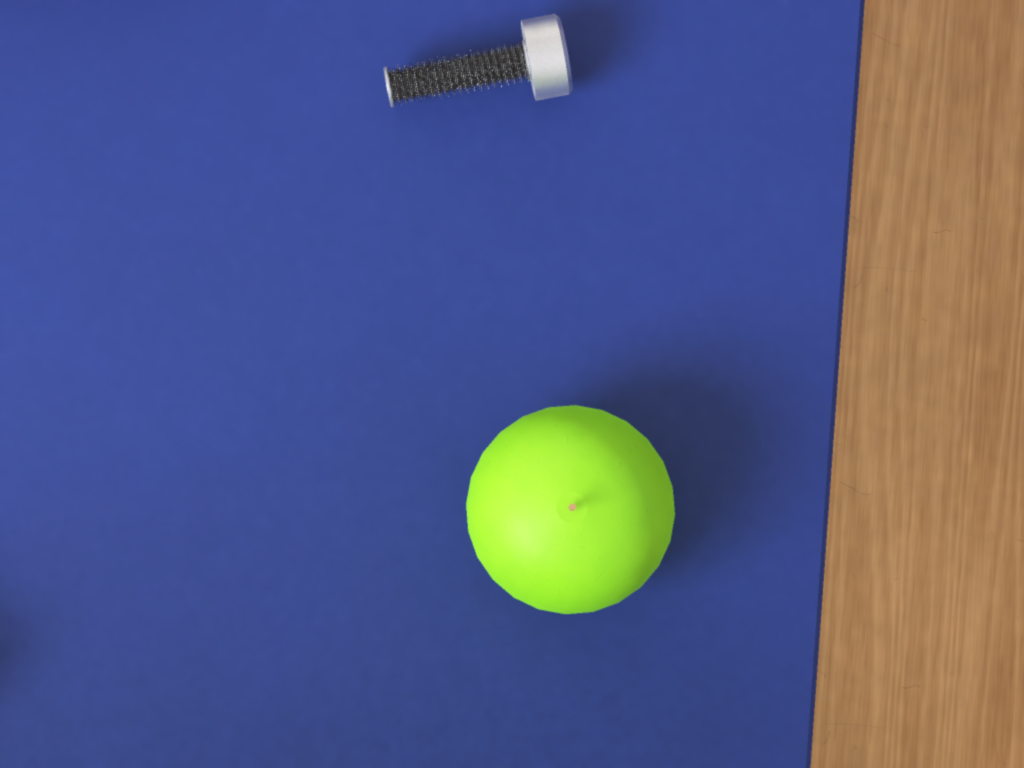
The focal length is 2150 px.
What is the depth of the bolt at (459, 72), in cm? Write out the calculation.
Physical size ~ 6.8 cm
Opposite edges: (387, 86), (567, 53)
Apparent size = sqrt((567 - 387)**2 + (86 - 53)**2) = 183 px
Depth = focal length * physical size / apparent size = 2150 * 6.8 / 183 = 79.9 cm
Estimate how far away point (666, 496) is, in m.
0.757
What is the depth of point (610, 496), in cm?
73.9
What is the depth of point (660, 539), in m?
0.754
